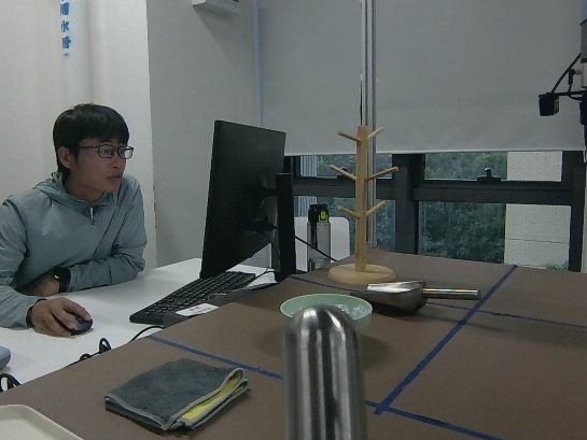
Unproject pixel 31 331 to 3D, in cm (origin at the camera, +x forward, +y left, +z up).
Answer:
(112.0, 58.3, -25.0)

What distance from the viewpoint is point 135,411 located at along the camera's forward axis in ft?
1.783

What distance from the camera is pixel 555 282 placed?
3.503ft

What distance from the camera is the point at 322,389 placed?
13.9 cm

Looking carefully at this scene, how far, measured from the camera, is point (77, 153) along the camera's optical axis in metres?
1.387

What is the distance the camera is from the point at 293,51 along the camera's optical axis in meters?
2.973

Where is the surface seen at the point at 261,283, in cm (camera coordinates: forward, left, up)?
(147.7, 9.5, -18.7)

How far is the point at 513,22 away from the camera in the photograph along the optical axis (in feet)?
7.660

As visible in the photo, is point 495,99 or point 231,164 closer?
point 231,164

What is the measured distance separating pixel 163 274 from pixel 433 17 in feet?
6.155

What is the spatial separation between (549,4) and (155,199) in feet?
6.702

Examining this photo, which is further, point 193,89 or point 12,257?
point 193,89

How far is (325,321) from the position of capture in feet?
0.483

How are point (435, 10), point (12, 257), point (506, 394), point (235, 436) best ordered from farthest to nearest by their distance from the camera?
point (435, 10)
point (12, 257)
point (506, 394)
point (235, 436)

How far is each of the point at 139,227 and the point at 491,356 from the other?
3.932 ft

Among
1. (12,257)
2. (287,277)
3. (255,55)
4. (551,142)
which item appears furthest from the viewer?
(255,55)

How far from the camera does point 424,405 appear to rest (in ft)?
1.861

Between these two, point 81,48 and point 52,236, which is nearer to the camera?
point 52,236

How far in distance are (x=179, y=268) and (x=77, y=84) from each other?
1.319 m

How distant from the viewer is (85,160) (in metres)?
1.391

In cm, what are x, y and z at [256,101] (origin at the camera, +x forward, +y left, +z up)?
(311.8, 22.9, 74.1)

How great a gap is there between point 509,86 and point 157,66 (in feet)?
5.565

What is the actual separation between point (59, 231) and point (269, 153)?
0.631 metres
